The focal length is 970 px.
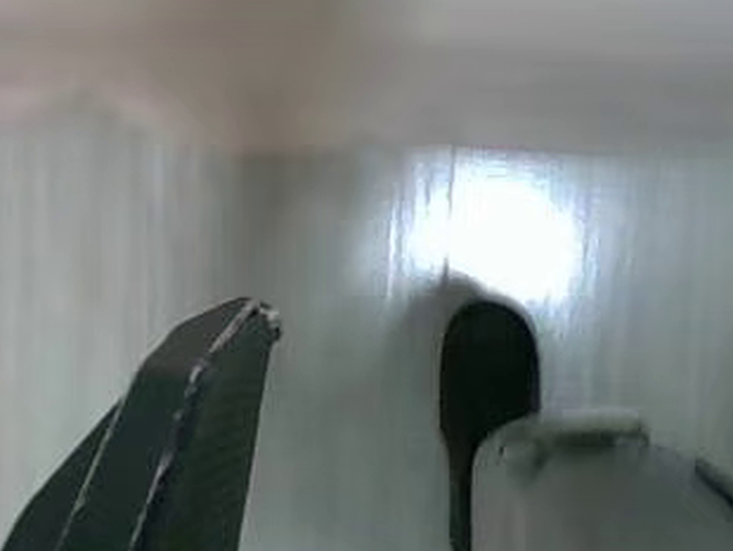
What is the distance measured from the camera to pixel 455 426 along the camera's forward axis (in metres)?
0.65

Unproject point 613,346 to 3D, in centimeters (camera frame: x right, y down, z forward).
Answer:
(16.6, 4.7, 64.4)

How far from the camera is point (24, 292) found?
654 millimetres

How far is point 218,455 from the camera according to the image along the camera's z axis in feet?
0.31

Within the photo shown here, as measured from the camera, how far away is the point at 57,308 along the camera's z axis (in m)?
0.65

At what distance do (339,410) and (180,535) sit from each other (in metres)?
0.57

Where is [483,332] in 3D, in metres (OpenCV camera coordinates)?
(0.078, 0.037, 0.646)

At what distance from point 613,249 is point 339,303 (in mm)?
187

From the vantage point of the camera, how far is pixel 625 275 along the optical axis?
0.64 meters

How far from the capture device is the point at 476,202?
2.085ft

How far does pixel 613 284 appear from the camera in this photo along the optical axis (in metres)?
0.64

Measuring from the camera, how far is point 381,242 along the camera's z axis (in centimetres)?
64.2

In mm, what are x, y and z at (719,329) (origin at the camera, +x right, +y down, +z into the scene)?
(240, 37, 643)

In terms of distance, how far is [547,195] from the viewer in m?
0.63

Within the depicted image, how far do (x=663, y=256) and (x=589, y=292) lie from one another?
0.183 ft

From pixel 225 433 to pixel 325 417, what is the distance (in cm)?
56.2
